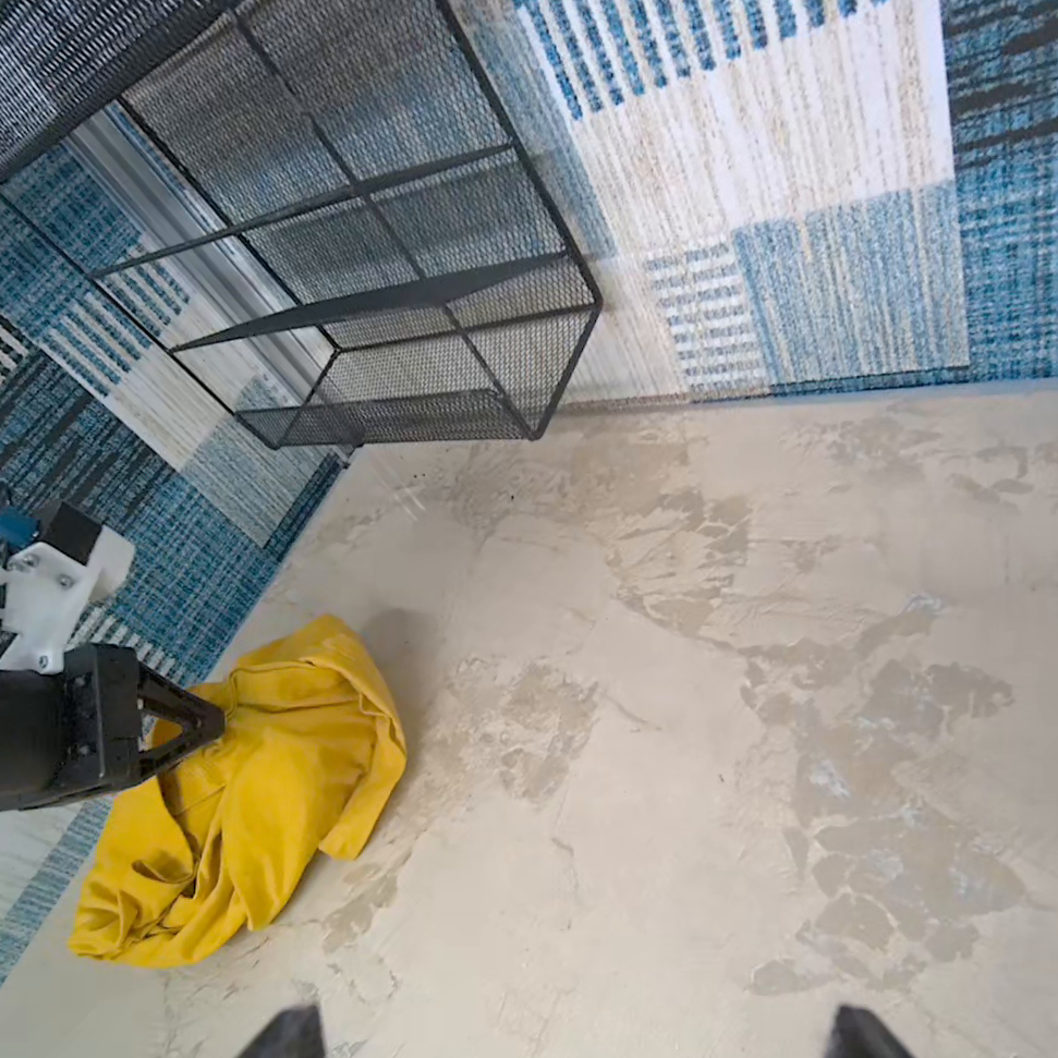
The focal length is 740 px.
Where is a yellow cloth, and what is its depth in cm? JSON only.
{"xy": [210, 841], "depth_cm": 46.1}
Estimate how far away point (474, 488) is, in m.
0.643
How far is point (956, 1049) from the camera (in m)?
0.279
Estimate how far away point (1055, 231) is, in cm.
38.5
